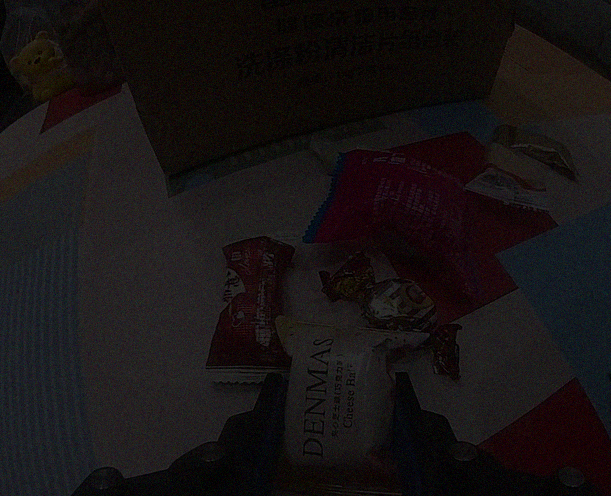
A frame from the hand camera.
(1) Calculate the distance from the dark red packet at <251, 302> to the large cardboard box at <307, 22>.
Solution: 13.3 cm
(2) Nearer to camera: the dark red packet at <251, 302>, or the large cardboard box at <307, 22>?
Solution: the dark red packet
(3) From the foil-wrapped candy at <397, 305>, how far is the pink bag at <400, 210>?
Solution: 3.5 cm
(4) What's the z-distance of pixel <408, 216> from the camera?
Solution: 13.2 cm
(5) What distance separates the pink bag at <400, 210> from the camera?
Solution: 13.1 cm
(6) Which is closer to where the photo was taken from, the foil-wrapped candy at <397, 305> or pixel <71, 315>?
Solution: the foil-wrapped candy at <397, 305>
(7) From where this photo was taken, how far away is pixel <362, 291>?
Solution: 13.5 cm
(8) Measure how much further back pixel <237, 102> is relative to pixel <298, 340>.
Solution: 7.2 cm
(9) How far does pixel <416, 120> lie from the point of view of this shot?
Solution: 21.8 cm
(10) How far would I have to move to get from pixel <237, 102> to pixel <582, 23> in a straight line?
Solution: 96.8 cm
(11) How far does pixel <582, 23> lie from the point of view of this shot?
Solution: 59.4 cm
